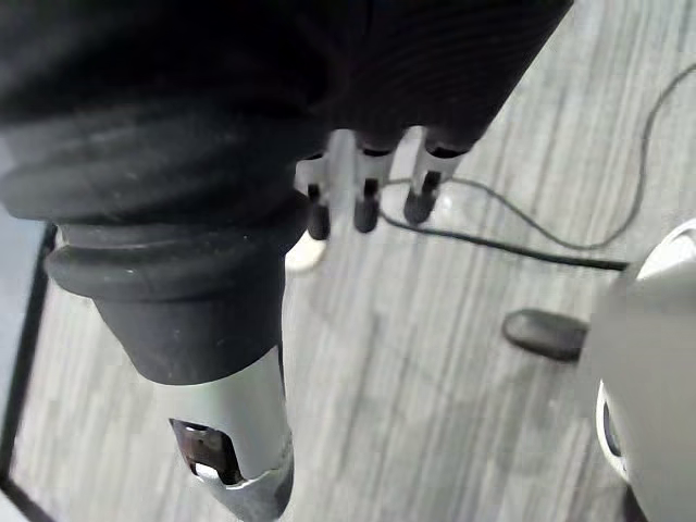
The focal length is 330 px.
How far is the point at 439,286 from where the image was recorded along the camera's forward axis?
1.820ft

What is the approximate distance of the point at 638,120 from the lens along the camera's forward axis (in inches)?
18.17

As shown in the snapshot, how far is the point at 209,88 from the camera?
4.2cm

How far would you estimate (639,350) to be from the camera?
6.56 inches

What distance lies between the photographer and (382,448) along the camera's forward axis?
57.3 centimetres

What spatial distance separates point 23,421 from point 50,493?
0.31 metres

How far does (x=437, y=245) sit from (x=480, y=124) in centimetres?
48.1

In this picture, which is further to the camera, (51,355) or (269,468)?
(51,355)

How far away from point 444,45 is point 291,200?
4.2cm

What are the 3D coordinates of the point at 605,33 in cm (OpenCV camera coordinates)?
(39.4, -36.0, 48.3)

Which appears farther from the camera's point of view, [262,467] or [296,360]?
[296,360]

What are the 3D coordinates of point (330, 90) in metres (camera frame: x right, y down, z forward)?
(-0.002, -0.034, 0.061)

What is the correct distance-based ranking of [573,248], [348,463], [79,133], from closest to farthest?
[79,133] < [573,248] < [348,463]

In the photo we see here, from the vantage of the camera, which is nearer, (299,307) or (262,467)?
(262,467)

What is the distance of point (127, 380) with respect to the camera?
0.86 metres

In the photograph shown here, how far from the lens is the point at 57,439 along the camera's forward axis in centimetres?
98.4

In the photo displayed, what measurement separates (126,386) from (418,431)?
0.75 meters

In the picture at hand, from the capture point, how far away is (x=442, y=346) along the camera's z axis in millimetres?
547

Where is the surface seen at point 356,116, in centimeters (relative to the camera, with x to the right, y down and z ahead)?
(0.4, -4.0, 8.5)

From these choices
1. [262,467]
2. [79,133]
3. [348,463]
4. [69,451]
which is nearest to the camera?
[79,133]

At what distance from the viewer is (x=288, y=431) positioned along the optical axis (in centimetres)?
8.3

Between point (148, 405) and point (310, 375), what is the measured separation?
18.69 inches

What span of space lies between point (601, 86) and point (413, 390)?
54.9 cm
